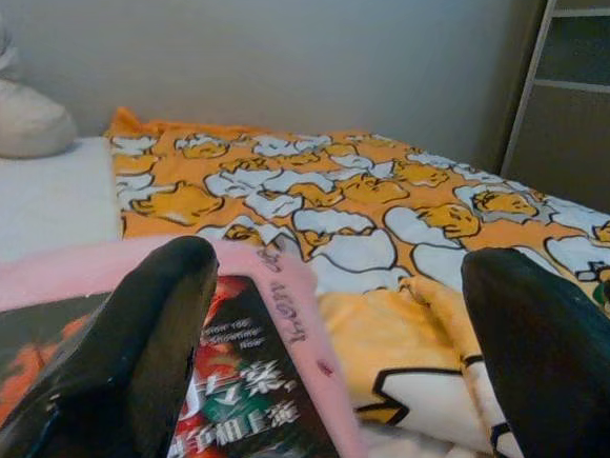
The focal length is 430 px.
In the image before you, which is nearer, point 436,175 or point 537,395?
point 537,395

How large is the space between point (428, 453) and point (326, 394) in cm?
14.5

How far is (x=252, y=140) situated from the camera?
3.642ft

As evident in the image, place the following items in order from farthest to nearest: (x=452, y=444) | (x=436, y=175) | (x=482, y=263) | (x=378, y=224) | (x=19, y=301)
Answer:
(x=436, y=175)
(x=378, y=224)
(x=452, y=444)
(x=19, y=301)
(x=482, y=263)

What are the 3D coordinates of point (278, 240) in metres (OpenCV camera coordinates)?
(-0.037, 0.016, 0.597)

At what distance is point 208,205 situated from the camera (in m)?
0.692

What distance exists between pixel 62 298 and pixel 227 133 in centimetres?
100.5

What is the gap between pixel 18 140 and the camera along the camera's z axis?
84.2 centimetres

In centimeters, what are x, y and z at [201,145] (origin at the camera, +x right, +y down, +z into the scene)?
(-24.3, -19.6, 100.8)

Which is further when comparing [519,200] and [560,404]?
[519,200]

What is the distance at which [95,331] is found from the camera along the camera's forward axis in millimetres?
63

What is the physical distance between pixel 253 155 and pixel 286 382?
0.847 m

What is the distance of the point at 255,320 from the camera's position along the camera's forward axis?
0.211 m

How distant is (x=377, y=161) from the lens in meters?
1.022

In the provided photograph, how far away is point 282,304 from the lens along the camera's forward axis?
0.840 ft

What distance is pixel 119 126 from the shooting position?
1.093 m

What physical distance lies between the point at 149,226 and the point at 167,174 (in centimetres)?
24.4

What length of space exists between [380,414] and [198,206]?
1.534 ft

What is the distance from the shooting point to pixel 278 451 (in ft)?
0.511

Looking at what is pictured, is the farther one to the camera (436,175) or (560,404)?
(436,175)

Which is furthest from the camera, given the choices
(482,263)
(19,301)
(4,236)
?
(4,236)

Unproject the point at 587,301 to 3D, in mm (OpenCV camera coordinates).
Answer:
(49, 12, 73)

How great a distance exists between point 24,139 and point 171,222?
46.2cm
